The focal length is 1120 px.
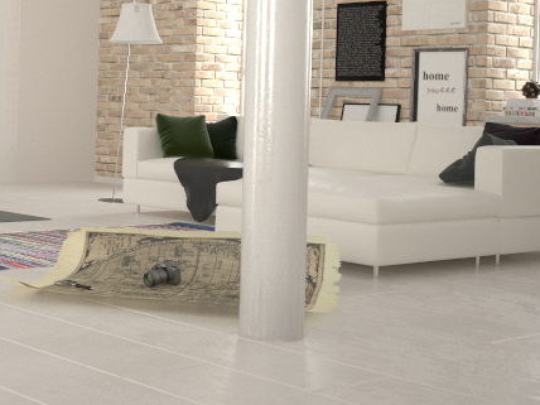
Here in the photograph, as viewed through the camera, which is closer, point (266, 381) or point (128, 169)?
point (266, 381)

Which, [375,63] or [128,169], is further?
[375,63]

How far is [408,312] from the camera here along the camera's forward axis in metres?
5.03

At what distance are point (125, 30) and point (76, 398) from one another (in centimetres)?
621

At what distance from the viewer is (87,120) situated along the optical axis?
482 inches

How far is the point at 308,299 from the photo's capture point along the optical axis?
5.17m

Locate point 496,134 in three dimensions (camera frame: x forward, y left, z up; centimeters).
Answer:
(740, -138, 44)

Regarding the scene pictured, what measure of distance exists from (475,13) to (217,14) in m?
3.13

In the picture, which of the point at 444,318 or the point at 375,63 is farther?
the point at 375,63

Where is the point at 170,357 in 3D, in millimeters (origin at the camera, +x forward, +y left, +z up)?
(3842, 335, -519)

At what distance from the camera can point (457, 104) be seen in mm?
9253

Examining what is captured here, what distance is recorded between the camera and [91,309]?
4.62m

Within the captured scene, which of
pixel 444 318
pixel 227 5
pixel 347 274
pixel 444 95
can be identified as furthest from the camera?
pixel 227 5

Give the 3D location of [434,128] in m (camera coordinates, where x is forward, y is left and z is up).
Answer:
(7.88, -1.08, 0.51)

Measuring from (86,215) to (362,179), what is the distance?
8.37 ft

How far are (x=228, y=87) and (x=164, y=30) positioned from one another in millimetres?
882

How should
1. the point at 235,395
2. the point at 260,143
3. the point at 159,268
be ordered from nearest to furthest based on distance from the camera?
1. the point at 235,395
2. the point at 260,143
3. the point at 159,268

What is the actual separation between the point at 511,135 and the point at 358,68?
2726 millimetres

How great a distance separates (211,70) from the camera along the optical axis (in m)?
11.4

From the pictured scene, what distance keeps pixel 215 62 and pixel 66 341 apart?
25.3 ft

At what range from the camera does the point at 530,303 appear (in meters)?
5.46

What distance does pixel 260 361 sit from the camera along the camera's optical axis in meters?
3.88

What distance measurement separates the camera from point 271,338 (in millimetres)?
4218
